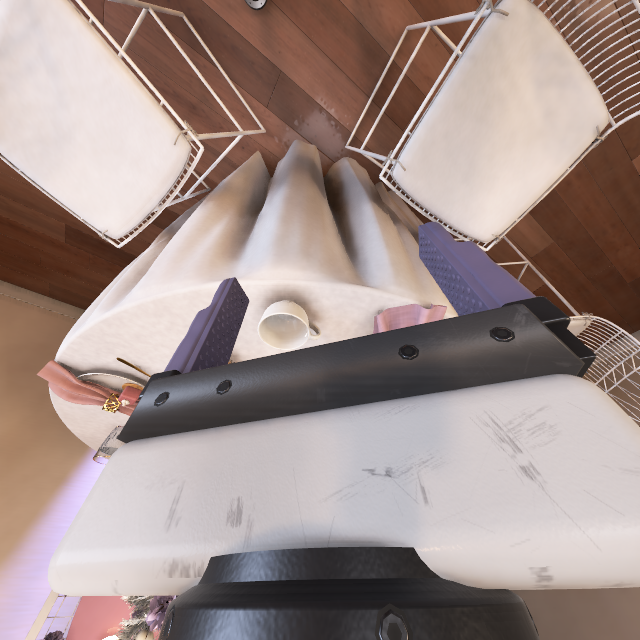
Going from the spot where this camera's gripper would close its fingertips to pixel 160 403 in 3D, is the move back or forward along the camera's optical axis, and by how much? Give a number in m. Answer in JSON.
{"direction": "back", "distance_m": 0.079}

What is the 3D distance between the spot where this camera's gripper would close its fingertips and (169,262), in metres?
0.449

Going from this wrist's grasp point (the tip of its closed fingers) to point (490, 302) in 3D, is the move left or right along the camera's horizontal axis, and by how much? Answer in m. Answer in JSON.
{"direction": "right", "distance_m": 0.053}

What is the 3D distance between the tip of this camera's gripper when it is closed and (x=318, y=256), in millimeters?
320

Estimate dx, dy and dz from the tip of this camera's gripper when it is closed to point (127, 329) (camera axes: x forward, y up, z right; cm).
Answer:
(33.8, -5.2, -38.9)

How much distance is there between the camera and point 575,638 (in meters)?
1.724

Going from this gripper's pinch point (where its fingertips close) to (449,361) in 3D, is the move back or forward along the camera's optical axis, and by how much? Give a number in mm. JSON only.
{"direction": "back", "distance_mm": 95}

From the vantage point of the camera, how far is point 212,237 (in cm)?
54.7

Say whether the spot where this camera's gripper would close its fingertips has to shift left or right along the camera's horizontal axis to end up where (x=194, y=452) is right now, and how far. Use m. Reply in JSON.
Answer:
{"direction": "left", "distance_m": 0.031}

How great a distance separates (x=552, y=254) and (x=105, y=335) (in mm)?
2286

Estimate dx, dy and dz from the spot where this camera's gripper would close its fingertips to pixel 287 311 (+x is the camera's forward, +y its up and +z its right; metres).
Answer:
(0.236, -0.019, -0.054)

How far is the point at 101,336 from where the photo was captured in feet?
1.640

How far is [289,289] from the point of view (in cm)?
42.6

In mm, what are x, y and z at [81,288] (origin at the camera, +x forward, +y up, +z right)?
(1733, 225, -1701)

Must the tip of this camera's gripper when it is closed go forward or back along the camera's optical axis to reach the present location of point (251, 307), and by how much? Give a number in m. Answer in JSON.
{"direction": "forward", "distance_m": 0.303}

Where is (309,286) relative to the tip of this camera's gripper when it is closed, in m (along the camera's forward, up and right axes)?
(0.273, 0.026, -0.021)

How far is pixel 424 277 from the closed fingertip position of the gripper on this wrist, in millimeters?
432

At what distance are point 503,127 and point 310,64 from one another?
0.885 meters

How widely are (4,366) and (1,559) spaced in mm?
979

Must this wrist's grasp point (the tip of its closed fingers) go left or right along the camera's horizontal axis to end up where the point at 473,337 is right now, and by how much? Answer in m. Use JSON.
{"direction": "right", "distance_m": 0.033}
